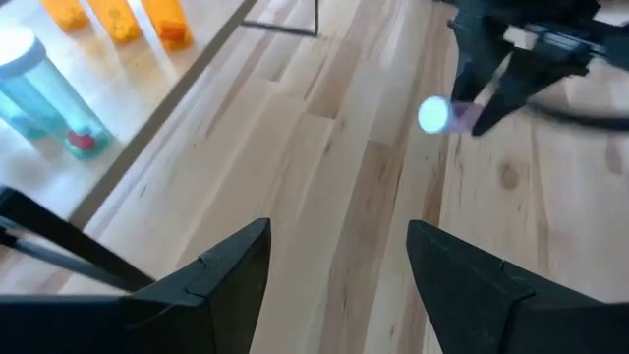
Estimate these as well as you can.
In this image, the depth of the white cap located at column 23, row 50 is roughly 12.8 centimeters.
In this image, the depth of the yellow medicine bottle located at column 128, row 29 is roughly 22.6 centimeters.
To be in line with the white cap located at column 23, row 50, the fingertips should slide 12.9 centimeters left.
Measured against the claw, the yellow medicine bottle located at column 128, row 29 lies left.
